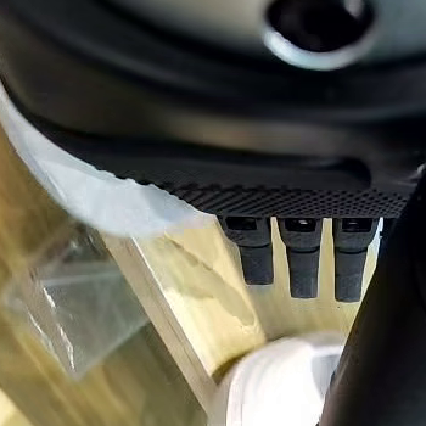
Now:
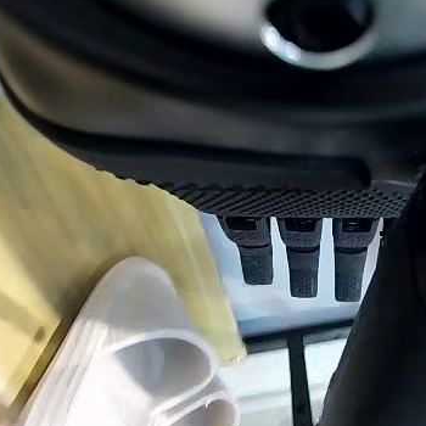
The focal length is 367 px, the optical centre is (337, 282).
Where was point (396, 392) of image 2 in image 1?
on the gripper
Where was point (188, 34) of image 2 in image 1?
on the gripper
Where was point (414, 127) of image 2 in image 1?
on the gripper
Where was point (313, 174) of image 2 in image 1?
on the gripper
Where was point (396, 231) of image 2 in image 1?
on the gripper
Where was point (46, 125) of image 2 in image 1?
on the gripper
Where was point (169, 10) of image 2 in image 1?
on the gripper
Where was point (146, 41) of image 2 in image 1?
on the gripper
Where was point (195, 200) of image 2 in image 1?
on the gripper
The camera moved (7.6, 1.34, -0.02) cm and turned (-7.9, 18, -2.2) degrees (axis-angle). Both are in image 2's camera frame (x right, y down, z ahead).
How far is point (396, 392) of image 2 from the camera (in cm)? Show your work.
In image 1: it moves with the camera, so can't triangulate
Depth ~ 6.4 cm
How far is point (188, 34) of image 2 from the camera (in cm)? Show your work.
In image 1: it moves with the camera, so can't triangulate
Depth ~ 4.5 cm
